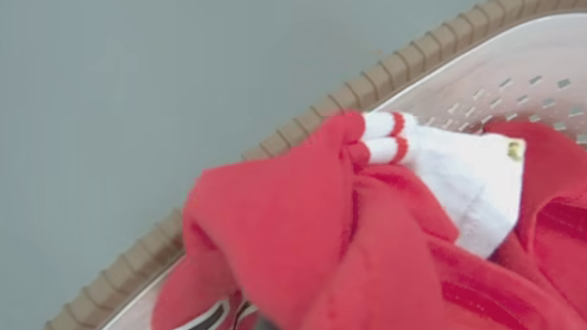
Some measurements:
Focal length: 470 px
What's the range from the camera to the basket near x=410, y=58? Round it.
The distance between the lens and the basket near x=410, y=58 is 16cm.
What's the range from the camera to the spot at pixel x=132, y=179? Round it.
The distance between the lens and the spot at pixel x=132, y=179 is 34cm.
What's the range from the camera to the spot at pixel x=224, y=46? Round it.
The distance between the lens and the spot at pixel x=224, y=46 is 36cm.
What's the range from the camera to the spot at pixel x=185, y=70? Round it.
The distance between the lens and the spot at pixel x=185, y=70 is 36cm.
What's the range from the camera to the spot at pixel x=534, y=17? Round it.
The distance between the lens and the spot at pixel x=534, y=17 is 17cm.
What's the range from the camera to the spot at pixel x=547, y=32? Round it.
The distance between the lens and the spot at pixel x=547, y=32 is 17cm.
